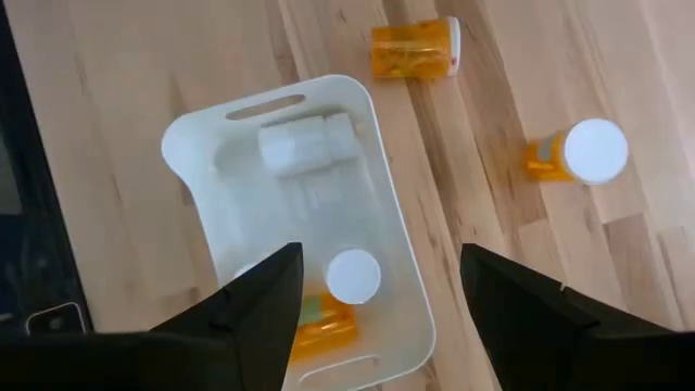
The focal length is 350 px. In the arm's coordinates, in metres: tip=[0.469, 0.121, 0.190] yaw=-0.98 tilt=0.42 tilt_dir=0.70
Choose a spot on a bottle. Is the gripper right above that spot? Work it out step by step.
Bottle: at (327, 329)
Spot straight below the gripper: (376, 230)
Error right in the picture ≈ -0.038 m
Error up in the picture ≈ -0.075 m
Picture right, in the arm's axes = (cos(yaw), sin(yaw)) = (cos(-0.98), sin(-0.98)) = (0.557, -0.830)
Picture up, in the arm's axes = (-sin(yaw), cos(yaw)) = (0.830, 0.557)
Move = error right × picture right + error up × picture up = -0.038 × (0.557, -0.830) + (-0.075) × (0.830, 0.557) = (-0.083, -0.010) m
Goal = tip + move = (0.469, 0.121) + (-0.083, -0.010) = (0.386, 0.111) m
Distance to move = √((-0.083)² + (-0.010)²) = 0.084 m
Lined up (within 0.02 m)? 0.084 ≥ 0.02, so no
